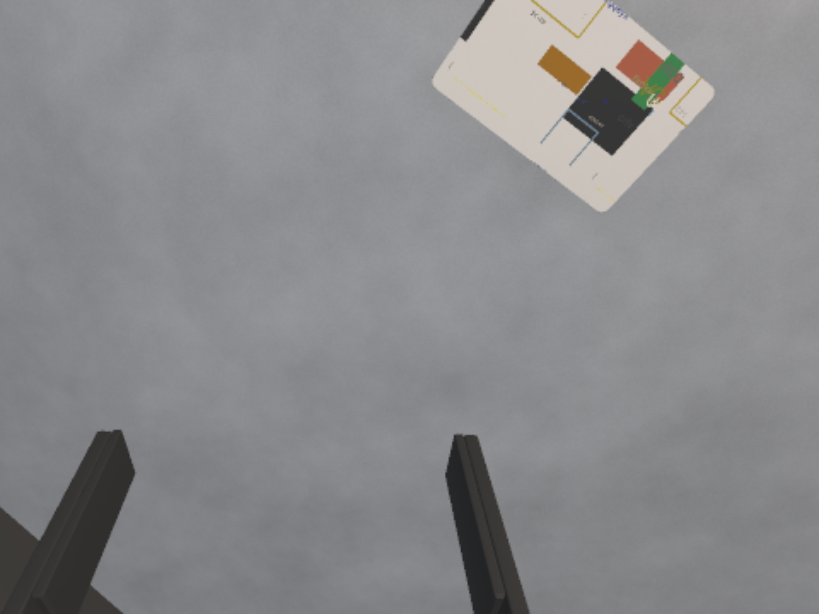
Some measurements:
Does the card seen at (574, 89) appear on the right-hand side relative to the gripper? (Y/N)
Y
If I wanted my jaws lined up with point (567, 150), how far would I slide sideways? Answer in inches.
right 3.9 inches
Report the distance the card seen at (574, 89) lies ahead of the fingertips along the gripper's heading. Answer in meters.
approx. 0.116 meters
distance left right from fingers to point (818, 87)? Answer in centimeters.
right 17.8 centimeters
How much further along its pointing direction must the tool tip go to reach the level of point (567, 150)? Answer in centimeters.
approx. 11.2 centimeters
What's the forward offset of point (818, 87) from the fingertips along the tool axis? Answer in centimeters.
approx. 10.7 centimeters
